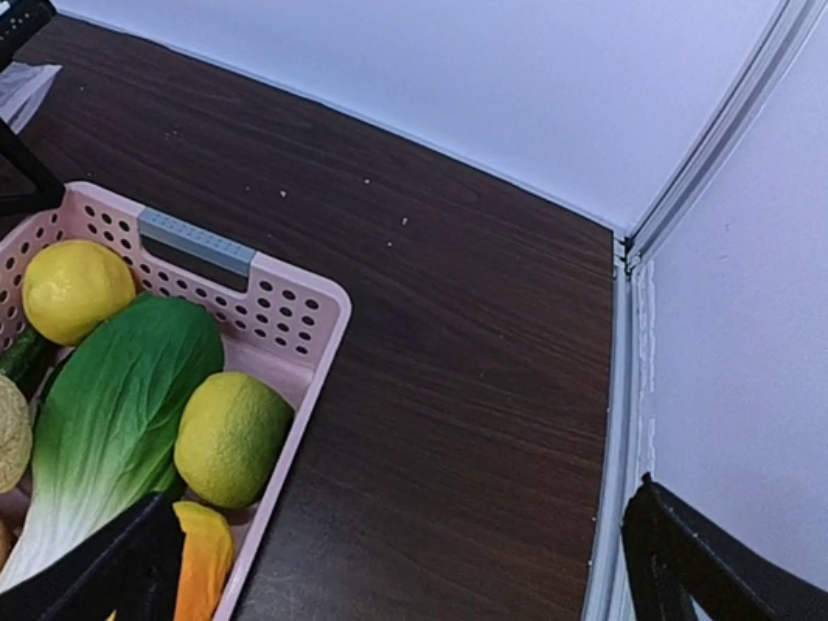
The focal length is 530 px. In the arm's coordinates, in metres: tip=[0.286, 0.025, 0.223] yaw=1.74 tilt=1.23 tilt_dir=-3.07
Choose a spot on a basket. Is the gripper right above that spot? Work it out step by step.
Basket: pixel (283, 326)
Going straight down, the gripper lands at: (299, 618)
Offset right in the picture ≈ -0.029 m
Offset up in the picture ≈ 0.169 m
Picture right, in the arm's axes = (cos(yaw), sin(yaw)) = (cos(1.74), sin(1.74)) = (-0.168, 0.986)
Picture up, in the arm's axes = (-sin(yaw), cos(yaw)) = (-0.986, -0.168)
Move = offset right * picture right + offset up * picture up = -0.029 * (-0.168, 0.986) + 0.169 * (-0.986, -0.168) = (-0.162, -0.057) m
Target = tip + move = (0.286, 0.025) + (-0.162, -0.057) = (0.124, -0.032) m
Length of the move = sqrt((-0.162)^2 + (-0.057)^2) = 0.172 m
Lined up (within 0.02 m)? 0.172 >= 0.02, so no
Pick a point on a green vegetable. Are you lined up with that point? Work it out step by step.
Green vegetable: pixel (111, 418)
Going straight down, the gripper lands at: (299, 618)
Offset right in the picture ≈ -0.110 m
Offset up in the picture ≈ 0.077 m
Picture right, in the arm's axes = (cos(yaw), sin(yaw)) = (cos(1.74), sin(1.74)) = (-0.168, 0.986)
Picture up, in the arm's axes = (-sin(yaw), cos(yaw)) = (-0.986, -0.168)
Move = offset right * picture right + offset up * picture up = -0.110 * (-0.168, 0.986) + 0.077 * (-0.986, -0.168) = (-0.057, -0.121) m
Target = tip + move = (0.286, 0.025) + (-0.057, -0.121) = (0.229, -0.096) m
Length of the move = sqrt((-0.057)^2 + (-0.121)^2) = 0.134 m
Lined up (within 0.02 m)? 0.134 >= 0.02, so no
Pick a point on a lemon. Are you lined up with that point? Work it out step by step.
Lemon: pixel (80, 283)
Going straight down, the gripper lands at: (299, 618)
Offset right in the picture ≈ -0.152 m
Offset up in the picture ≈ 0.149 m
Picture right, in the arm's axes = (cos(yaw), sin(yaw)) = (cos(1.74), sin(1.74)) = (-0.168, 0.986)
Picture up, in the arm's axes = (-sin(yaw), cos(yaw)) = (-0.986, -0.168)
Move = offset right * picture right + offset up * picture up = -0.152 * (-0.168, 0.986) + 0.149 * (-0.986, -0.168) = (-0.121, -0.175) m
Target = tip + move = (0.286, 0.025) + (-0.121, -0.175) = (0.165, -0.150) m
Length of the move = sqrt((-0.121)^2 + (-0.175)^2) = 0.213 m
Lined up (within 0.02 m)? 0.213 >= 0.02, so no
